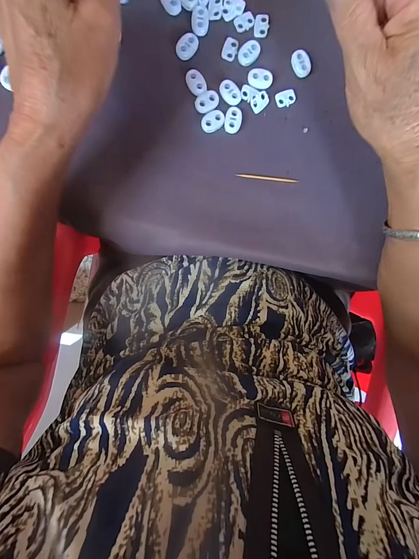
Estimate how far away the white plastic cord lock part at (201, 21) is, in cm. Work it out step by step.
Edge pixels: (200, 5), (200, 36)
True span: about 2.7 cm
Span in the image = 36 - 5 = 31 px
Focal length: about 260 px
Depth = focal length * true span / span in the image = 260 * 2.7 / 31 = 22.6 cm
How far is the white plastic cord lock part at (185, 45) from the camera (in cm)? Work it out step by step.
Edge pixels: (187, 32), (187, 60)
True span: about 2.4 cm
Span in the image = 60 - 32 = 28 px
Depth = focal length * true span / span in the image = 260 * 2.4 / 28 = 22.3 cm
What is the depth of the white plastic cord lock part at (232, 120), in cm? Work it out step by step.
Edge pixels: (235, 106), (231, 134)
True span: about 2.6 cm
Span in the image = sqrt((235 - 231)^2 + (134 - 106)^2) = 28 px
Depth = focal length * true span / span in the image = 260 * 2.6 / 28 = 24.1 cm
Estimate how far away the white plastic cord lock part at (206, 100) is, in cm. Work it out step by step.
Edge pixels: (194, 102), (218, 102)
True span: about 2.2 cm
Span in the image = 218 - 194 = 24 px
Depth = focal length * true span / span in the image = 260 * 2.2 / 24 = 23.8 cm
